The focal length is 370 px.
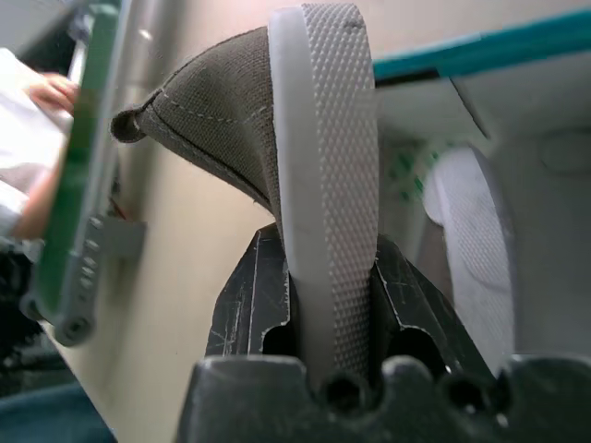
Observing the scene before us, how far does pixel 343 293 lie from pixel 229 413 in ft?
0.089

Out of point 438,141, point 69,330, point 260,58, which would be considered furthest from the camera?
point 69,330

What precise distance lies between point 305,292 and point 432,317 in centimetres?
2.2

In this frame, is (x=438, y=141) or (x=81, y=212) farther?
(x=81, y=212)

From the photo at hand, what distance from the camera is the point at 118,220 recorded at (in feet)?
1.286

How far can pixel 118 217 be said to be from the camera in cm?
42.7

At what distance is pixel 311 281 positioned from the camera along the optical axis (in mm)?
64

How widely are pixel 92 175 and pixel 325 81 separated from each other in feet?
1.219

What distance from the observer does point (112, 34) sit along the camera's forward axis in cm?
39.0

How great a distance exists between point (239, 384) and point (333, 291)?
0.072ft

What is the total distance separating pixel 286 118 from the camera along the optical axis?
0.212 feet

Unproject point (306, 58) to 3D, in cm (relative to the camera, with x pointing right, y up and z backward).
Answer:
(0.2, 2.9, -6.6)

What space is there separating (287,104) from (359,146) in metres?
0.015

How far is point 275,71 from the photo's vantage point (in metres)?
0.067

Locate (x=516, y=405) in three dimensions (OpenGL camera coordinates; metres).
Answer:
(0.032, -0.027, -0.052)

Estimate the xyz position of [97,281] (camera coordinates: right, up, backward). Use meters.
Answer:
(-0.202, -0.065, -0.374)

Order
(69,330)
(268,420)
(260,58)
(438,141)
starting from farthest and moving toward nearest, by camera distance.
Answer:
(69,330) > (438,141) > (260,58) > (268,420)

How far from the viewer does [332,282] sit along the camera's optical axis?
65 mm

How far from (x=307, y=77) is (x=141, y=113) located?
0.203 ft

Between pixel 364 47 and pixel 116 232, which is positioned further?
pixel 116 232

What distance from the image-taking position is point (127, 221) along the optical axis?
15.74 inches

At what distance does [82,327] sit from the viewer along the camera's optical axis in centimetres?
36.6

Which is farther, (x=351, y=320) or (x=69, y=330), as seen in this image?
(x=69, y=330)
